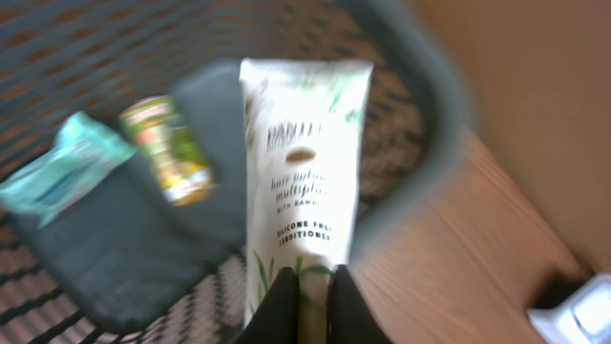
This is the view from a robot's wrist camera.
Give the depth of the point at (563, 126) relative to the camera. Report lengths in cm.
46.9 cm
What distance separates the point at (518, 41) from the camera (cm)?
44.3 cm
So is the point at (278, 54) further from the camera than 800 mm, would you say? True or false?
false
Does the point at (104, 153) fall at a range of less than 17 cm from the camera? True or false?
false
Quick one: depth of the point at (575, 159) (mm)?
487 mm
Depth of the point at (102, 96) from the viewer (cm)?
37.9 cm
